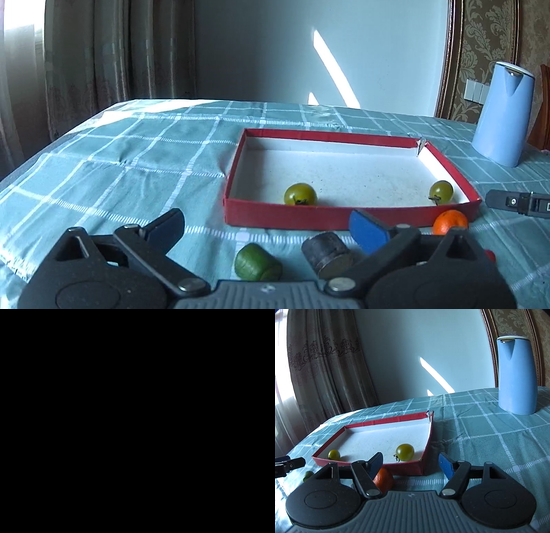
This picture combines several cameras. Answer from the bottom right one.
How far does the tall blue kettle at (515,376) sit from the tray at (405,468)?
(a) 0.22 m
(b) 0.36 m
(c) 0.60 m
(d) 0.13 m
(b) 0.36 m
Is the tray at (405,468) less than 0.3 m from the camera?
(a) No
(b) Yes
(b) Yes
What's the depth of point (343,330) in this frame?
(a) 1.73 m
(b) 0.93 m
(c) 5.99 m
(d) 3.22 m
(b) 0.93 m
Point (497,442) is less than 0.09 m from camera, true?
(a) No
(b) Yes
(a) No
From the camera's point of view, which is nearer: point (401,405) or the tall blue kettle at (515,376)?
(a) the tall blue kettle at (515,376)
(b) point (401,405)
(a) the tall blue kettle at (515,376)
How far is it from point (343,330) over to point (497,442)?
(a) 0.91 m
(b) 0.55 m
(c) 1.51 m
(d) 0.33 m
(c) 1.51 m
